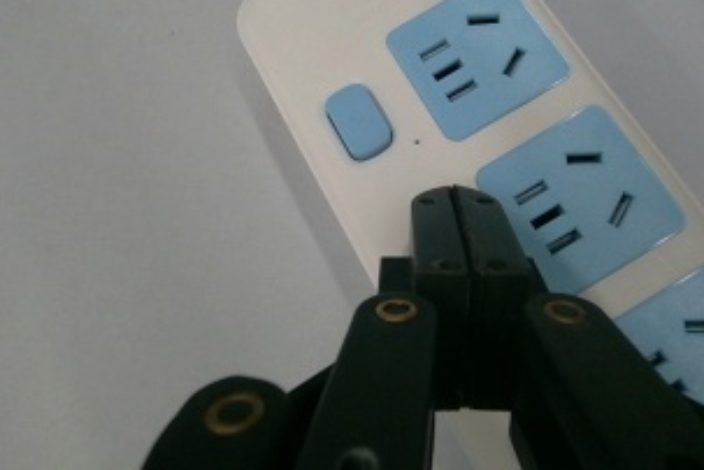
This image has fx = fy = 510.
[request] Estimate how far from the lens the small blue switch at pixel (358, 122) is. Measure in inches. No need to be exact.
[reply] about 5 inches
